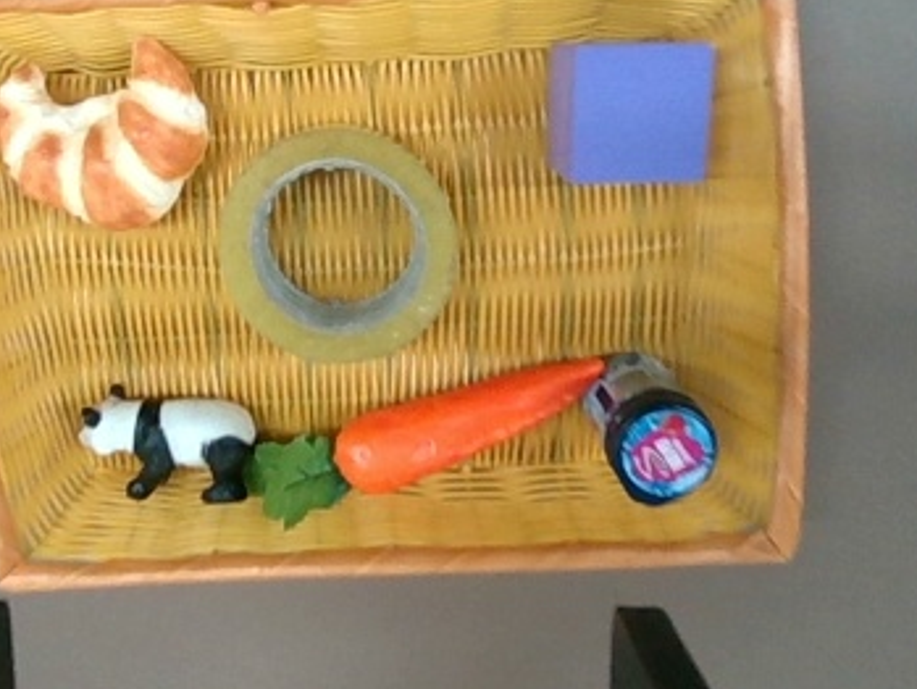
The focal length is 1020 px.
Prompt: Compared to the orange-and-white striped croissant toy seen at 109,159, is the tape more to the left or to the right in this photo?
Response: Right

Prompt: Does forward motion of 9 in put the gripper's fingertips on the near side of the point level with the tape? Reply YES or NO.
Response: YES

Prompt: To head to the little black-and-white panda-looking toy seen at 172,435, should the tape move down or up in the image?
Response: Down

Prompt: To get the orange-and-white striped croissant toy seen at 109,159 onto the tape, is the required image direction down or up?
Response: Down

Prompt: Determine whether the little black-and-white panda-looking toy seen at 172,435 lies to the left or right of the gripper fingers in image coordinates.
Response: Left

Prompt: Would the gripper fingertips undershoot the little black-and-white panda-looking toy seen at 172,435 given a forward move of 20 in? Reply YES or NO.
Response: NO

